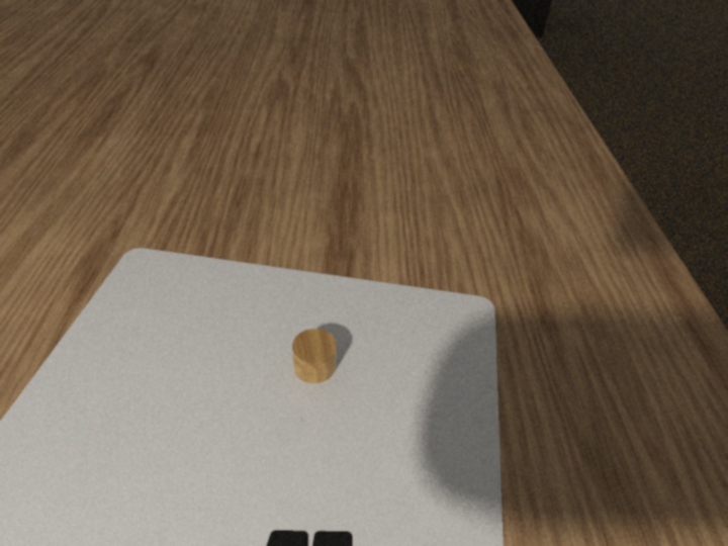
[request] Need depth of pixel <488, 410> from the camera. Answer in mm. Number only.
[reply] 314
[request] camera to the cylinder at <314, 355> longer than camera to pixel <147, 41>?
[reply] no
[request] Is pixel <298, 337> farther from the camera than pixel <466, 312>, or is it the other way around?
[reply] pixel <466, 312>
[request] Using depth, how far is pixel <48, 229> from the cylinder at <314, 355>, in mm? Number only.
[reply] 253
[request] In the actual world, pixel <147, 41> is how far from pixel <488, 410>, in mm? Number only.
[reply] 646
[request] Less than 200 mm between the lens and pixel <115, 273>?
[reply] no
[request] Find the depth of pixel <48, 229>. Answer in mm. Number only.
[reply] 414
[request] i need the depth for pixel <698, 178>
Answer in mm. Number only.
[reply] 1827
